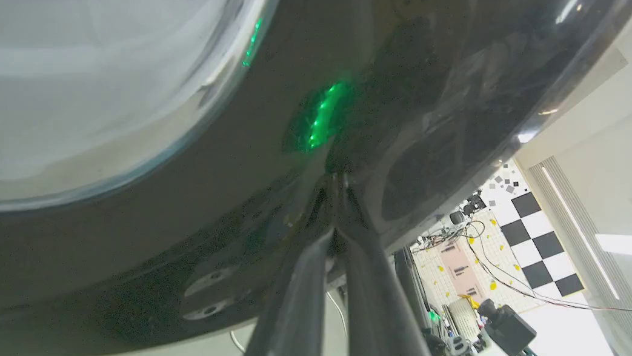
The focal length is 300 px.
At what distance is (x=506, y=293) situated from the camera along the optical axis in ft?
8.862

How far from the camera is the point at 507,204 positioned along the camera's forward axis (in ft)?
9.745

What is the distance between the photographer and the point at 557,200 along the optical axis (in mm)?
2885

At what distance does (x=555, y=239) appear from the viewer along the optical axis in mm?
2732

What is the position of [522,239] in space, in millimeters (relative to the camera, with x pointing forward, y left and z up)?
(2817, -2061, -628)

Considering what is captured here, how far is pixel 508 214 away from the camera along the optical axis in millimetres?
2934

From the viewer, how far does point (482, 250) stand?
2.890 m

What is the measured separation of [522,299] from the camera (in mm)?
2659

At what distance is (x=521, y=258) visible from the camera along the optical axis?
2.763 meters

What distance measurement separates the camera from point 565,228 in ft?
9.097
